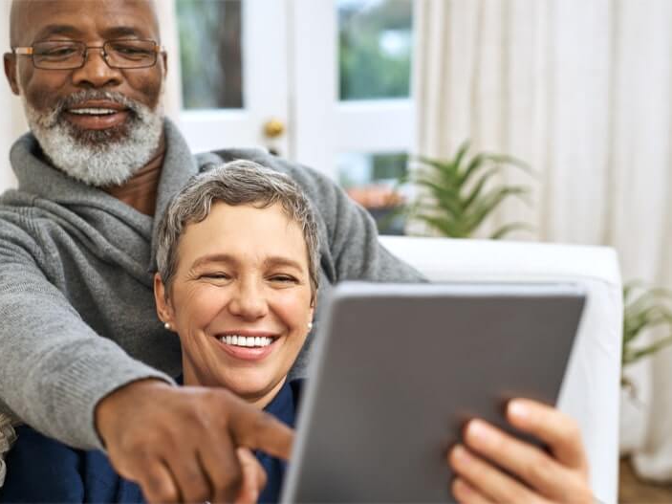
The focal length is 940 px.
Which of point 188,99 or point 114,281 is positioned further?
point 188,99

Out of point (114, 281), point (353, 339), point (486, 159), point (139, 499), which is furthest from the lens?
point (486, 159)

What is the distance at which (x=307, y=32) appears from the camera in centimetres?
278

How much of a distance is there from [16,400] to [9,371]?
0.12 ft

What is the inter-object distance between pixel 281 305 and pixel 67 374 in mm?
412

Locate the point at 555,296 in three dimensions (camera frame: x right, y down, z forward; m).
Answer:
(0.17, 0.03, 0.74)

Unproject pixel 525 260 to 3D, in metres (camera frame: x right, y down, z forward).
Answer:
(0.34, 0.02, 1.70)

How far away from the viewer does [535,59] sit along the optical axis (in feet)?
8.52

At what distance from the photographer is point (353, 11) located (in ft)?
9.32

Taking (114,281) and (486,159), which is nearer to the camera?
(114,281)

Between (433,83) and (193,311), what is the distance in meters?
1.57

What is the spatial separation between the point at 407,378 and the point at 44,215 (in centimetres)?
92

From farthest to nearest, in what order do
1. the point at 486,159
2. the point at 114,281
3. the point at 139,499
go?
the point at 486,159 → the point at 114,281 → the point at 139,499

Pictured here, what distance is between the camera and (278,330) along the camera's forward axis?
4.09 feet

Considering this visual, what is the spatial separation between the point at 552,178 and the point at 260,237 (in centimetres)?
160

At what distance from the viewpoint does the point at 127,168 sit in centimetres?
153

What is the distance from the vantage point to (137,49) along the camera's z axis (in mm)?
1531

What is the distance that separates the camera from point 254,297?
1207 mm

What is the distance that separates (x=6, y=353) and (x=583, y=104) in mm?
2006

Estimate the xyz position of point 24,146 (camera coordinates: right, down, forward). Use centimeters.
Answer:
(-53, -18, 157)

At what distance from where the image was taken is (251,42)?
2763 mm

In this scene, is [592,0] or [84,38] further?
[592,0]

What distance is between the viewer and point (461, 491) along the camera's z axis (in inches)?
31.5
